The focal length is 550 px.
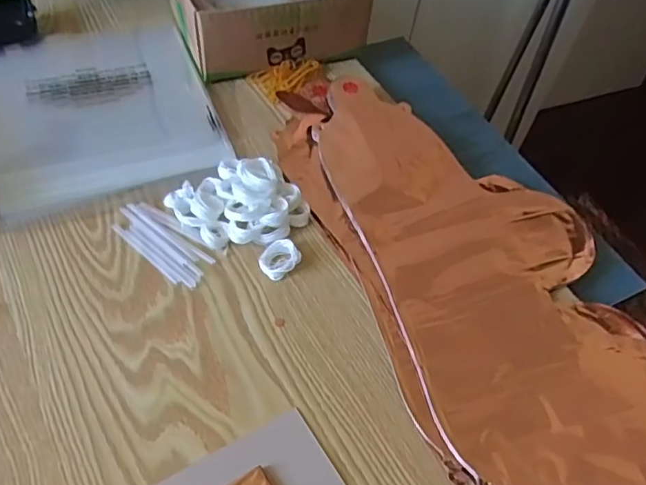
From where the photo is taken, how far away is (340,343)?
1.322 ft

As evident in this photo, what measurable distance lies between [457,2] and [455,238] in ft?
2.245

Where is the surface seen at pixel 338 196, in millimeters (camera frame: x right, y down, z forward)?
(13, -38, 492)

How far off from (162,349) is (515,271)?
0.283m

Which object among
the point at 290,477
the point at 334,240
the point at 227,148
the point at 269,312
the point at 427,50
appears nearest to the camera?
the point at 290,477

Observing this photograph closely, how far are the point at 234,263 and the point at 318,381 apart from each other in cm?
12.0

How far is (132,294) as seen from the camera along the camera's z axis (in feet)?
1.364

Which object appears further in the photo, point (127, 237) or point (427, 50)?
point (427, 50)

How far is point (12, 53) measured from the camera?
23.06 inches

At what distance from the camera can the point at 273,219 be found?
456 mm

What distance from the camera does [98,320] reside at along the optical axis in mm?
398

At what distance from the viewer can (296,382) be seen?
0.380 metres

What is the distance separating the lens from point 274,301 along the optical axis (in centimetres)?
42.2

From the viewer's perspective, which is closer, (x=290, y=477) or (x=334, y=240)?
(x=290, y=477)

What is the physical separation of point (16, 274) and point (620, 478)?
17.98 inches

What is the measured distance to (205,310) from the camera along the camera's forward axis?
412mm

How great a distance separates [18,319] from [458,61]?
90.9 cm

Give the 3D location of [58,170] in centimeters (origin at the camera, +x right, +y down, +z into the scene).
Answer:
(-23.1, -6.1, 48.6)

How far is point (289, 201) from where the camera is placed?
1.530 feet

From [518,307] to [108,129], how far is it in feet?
1.293

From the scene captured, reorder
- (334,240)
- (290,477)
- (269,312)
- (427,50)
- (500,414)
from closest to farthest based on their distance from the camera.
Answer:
(290,477) < (500,414) < (269,312) < (334,240) < (427,50)

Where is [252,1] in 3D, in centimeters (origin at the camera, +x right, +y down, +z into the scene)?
(-7.8, -25.9, 64.0)

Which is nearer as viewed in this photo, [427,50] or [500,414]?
[500,414]
